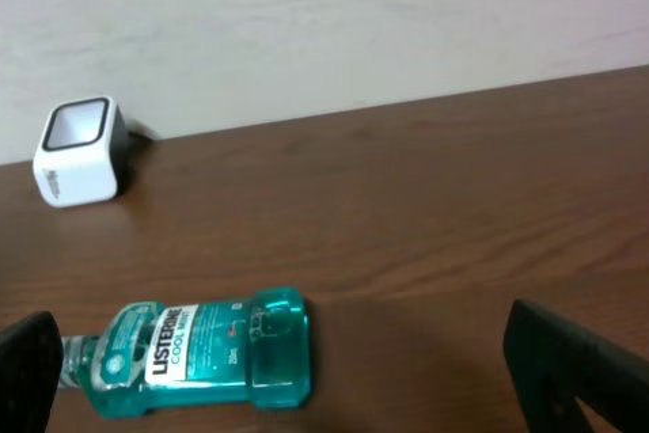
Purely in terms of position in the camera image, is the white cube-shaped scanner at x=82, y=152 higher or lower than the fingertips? Higher.
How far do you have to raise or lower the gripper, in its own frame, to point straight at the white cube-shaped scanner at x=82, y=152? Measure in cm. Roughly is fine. 9 centimeters down.
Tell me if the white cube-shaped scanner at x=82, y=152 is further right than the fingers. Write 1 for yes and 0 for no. 0
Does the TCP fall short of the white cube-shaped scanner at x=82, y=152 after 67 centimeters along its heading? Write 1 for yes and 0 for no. 0
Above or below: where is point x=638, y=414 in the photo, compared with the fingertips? Below.
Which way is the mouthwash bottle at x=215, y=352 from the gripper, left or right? Left.
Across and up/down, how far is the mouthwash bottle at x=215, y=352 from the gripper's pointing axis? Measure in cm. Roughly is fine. 3 centimeters left, then 12 centimeters down.
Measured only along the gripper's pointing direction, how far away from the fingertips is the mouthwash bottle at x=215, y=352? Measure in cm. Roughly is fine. 12 centimeters.
